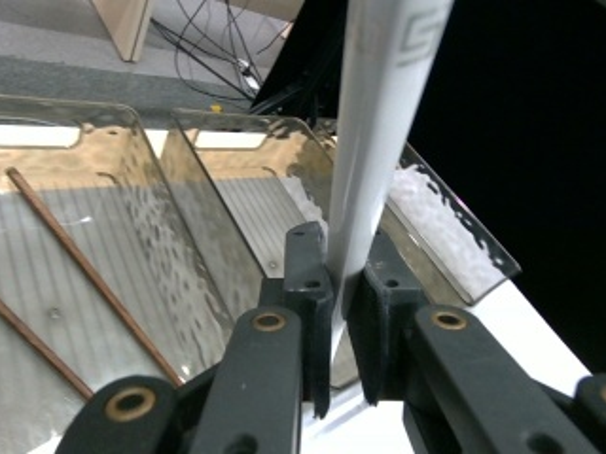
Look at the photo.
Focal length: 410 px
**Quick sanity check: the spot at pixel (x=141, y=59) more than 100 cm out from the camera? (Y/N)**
Y.

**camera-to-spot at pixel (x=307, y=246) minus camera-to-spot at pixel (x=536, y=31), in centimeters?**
-71.4 cm.

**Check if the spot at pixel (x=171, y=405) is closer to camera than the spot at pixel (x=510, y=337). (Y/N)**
Y.

